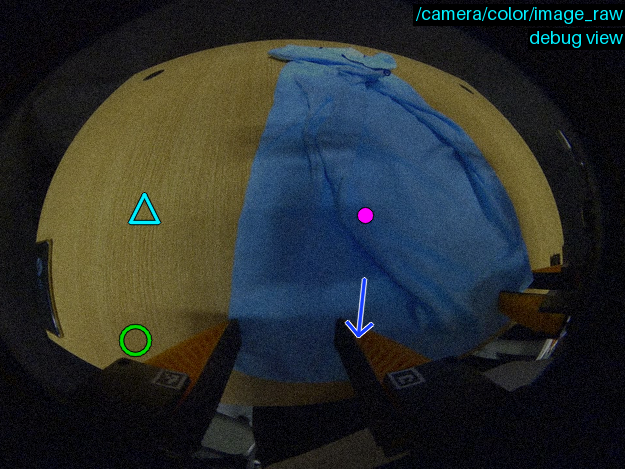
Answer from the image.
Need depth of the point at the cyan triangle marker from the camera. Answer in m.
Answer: Looks like 0.147 meters.
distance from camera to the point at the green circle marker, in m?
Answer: Looks like 0.114 meters.
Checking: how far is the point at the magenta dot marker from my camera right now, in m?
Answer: 0.162 meters.
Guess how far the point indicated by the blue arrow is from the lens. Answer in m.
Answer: About 0.120 meters from the camera.
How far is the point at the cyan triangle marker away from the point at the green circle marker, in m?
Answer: ~0.145 meters
